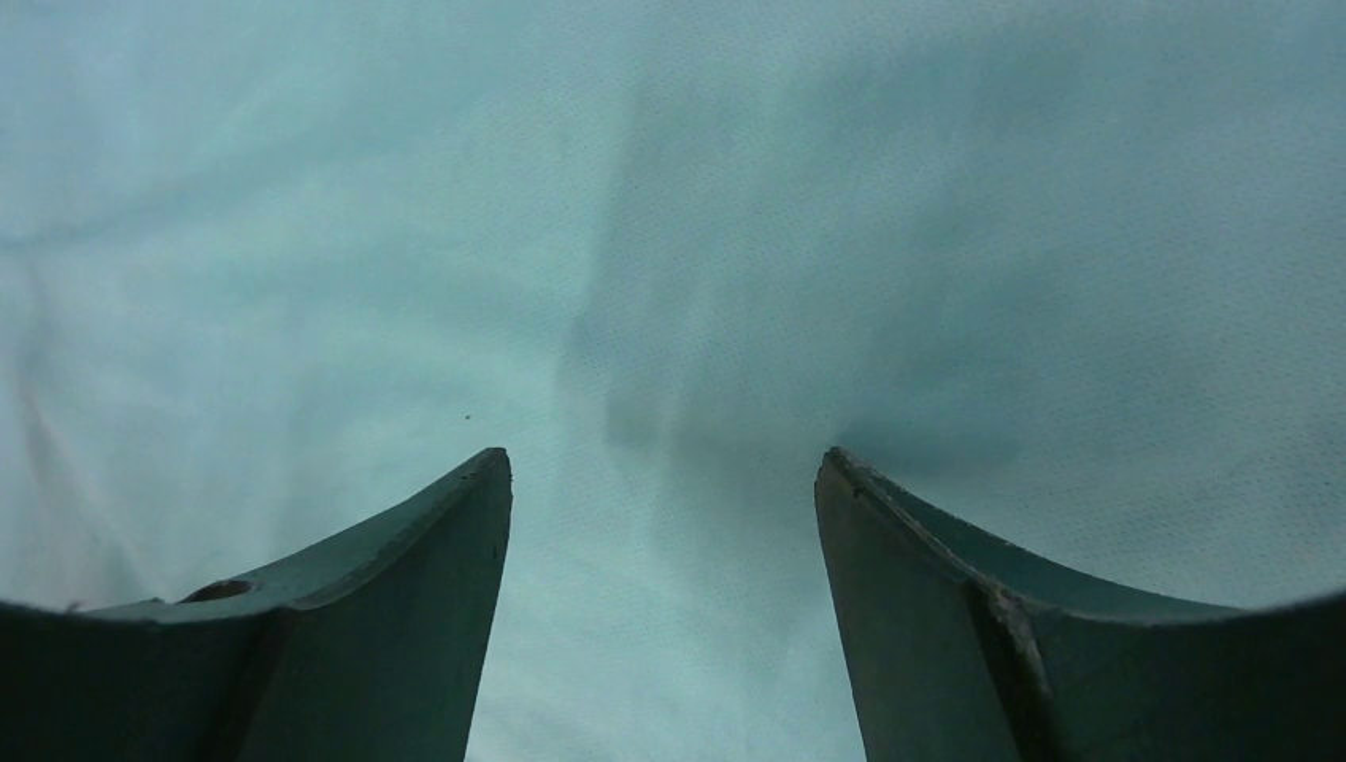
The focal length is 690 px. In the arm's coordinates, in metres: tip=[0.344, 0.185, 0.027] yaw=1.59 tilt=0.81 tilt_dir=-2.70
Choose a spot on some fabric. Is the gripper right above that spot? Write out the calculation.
Fabric: pixel (670, 242)
Spot straight below the gripper: (693, 440)
Gap right in the image ~ -0.005 m
Gap up in the image ~ 0.047 m
Image right, in the arm's axes = (cos(yaw), sin(yaw)) = (cos(1.59), sin(1.59)) = (-0.019, 1.000)
Image up, in the arm's axes = (-sin(yaw), cos(yaw)) = (-1.000, -0.019)
Move = gap right * image right + gap up * image up = -0.005 * (-0.019, 1.000) + 0.047 * (-1.000, -0.019) = (-0.047, -0.006) m
Goal = tip + move = (0.344, 0.185) + (-0.047, -0.006) = (0.297, 0.179) m
Length of the move = sqrt((-0.047)**2 + (-0.006)**2) = 0.047 m
Lined up (within 0.02 m)? 0.047 >= 0.02, so no
